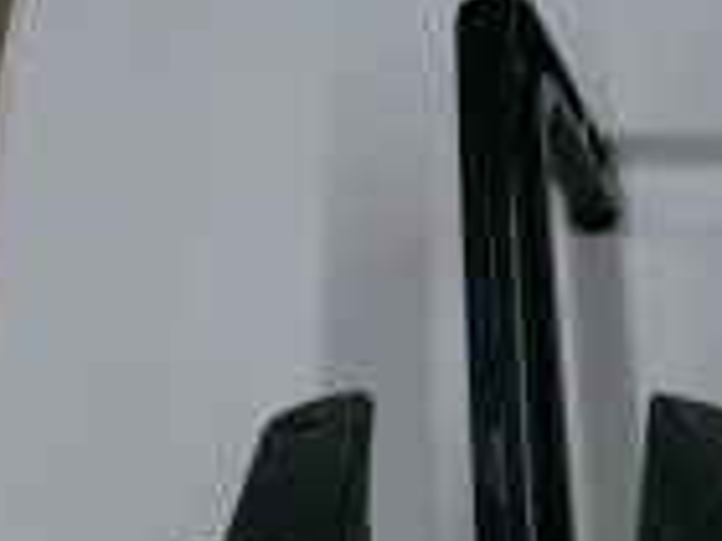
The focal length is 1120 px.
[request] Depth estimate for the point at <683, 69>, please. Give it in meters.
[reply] ~0.175 m
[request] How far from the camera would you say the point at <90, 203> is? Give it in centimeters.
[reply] ~17.0 cm
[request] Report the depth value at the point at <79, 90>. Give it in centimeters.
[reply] ~18.0 cm
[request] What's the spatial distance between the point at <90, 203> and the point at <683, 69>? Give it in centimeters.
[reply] ~9.2 cm
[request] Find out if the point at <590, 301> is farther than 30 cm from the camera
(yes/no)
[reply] no
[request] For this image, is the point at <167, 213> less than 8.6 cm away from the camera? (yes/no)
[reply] no
